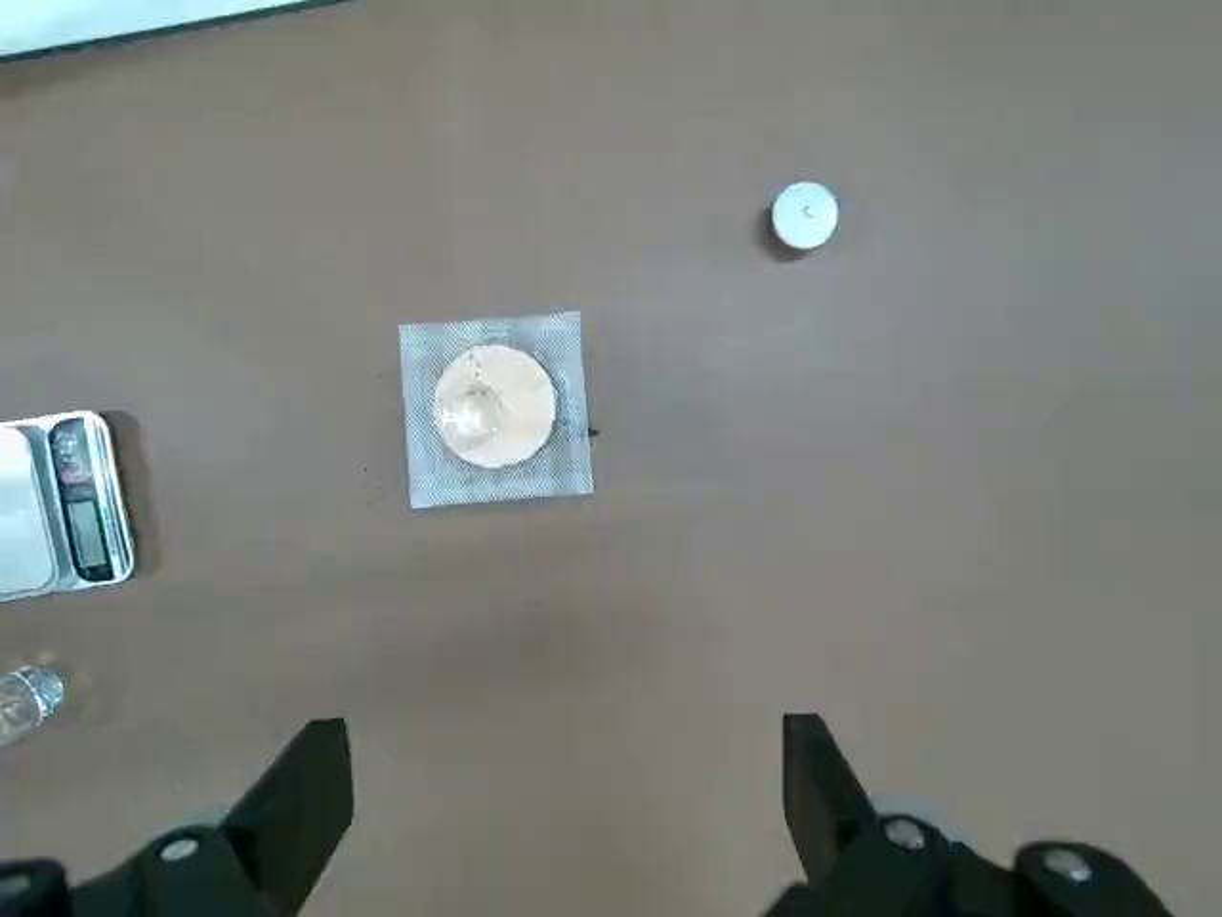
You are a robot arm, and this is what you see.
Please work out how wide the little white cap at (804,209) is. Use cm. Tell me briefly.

5.1 cm, roughly.

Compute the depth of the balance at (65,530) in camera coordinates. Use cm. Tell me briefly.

61.9 cm or so.

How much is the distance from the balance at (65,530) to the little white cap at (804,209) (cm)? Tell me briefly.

About 66.7 cm, straight-line.

